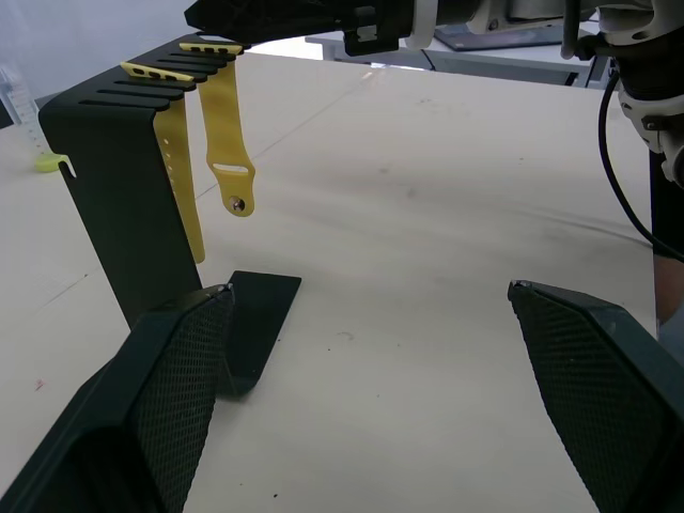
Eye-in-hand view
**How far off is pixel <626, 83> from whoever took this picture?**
About 0.280 meters.

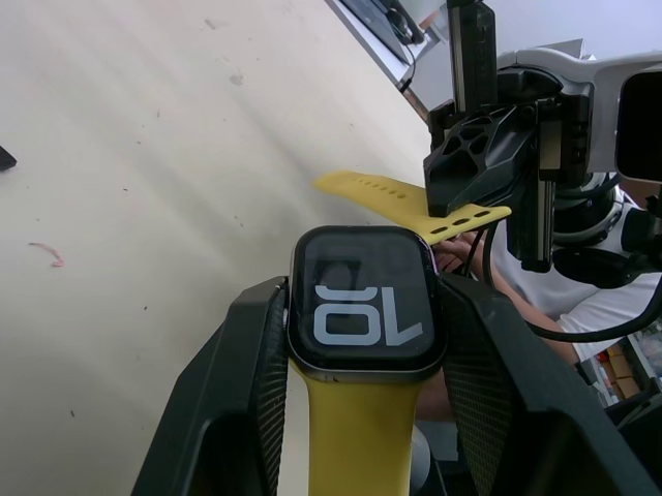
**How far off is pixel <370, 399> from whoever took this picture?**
About 0.086 meters.

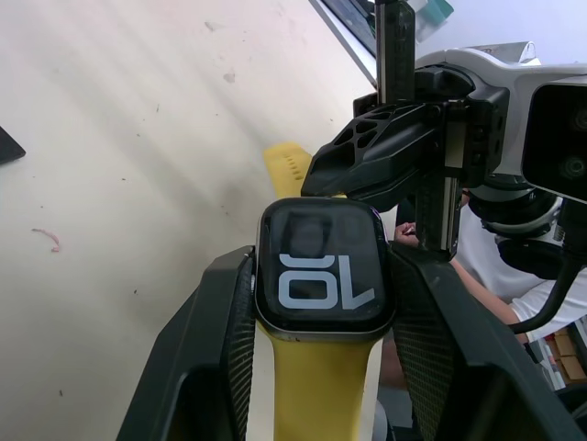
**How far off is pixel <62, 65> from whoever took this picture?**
About 0.171 meters.

